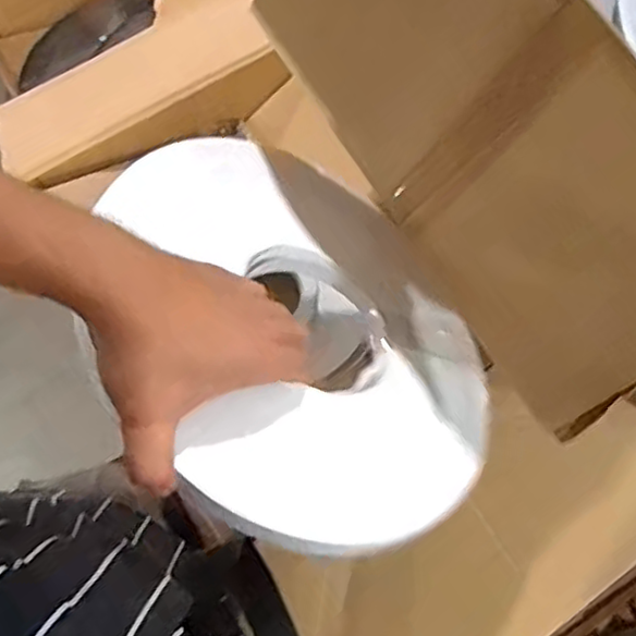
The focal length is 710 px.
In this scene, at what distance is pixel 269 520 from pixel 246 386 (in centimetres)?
8.4

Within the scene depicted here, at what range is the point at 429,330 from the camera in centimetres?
65.1

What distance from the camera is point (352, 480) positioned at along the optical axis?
0.511 metres

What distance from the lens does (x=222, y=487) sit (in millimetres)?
458

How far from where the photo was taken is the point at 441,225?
54.0cm

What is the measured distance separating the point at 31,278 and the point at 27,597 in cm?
15.9

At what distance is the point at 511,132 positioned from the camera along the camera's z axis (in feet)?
1.598

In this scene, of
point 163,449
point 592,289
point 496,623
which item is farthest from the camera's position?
point 496,623

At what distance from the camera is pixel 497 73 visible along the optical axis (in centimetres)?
49.1

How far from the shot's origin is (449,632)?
0.672 m

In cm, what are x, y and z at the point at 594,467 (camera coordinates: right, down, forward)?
(26.8, 14.5, 66.7)

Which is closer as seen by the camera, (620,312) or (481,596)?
(620,312)

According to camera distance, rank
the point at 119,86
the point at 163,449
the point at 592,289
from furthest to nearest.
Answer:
the point at 119,86, the point at 592,289, the point at 163,449

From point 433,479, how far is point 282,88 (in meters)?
0.544

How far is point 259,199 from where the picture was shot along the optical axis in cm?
61.8

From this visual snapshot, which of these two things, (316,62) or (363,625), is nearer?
(316,62)

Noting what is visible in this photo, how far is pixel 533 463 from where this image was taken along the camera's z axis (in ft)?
2.226

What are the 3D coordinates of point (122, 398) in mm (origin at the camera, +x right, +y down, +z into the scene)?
(-105, 42, 423)

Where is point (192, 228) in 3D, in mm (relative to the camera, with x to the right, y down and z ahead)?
(-94, -71, 566)

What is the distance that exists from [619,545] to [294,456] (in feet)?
1.206

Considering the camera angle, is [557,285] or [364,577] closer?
[557,285]

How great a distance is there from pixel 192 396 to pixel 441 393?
0.798ft

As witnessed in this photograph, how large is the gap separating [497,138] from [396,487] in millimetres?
268
